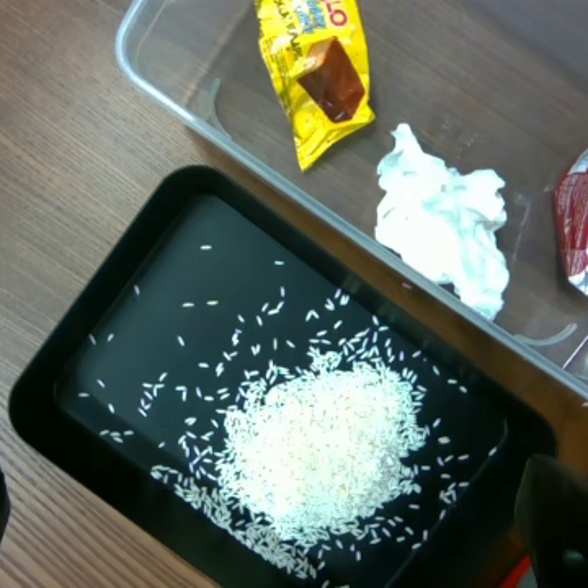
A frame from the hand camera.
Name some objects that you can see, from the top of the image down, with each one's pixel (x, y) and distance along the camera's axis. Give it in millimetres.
1. yellow snack wrapper: [316, 56]; 278 mm
2. crumpled white tissue: [443, 222]; 294 mm
3. black tray: [206, 285]; 331 mm
4. white rice pile: [316, 453]; 334 mm

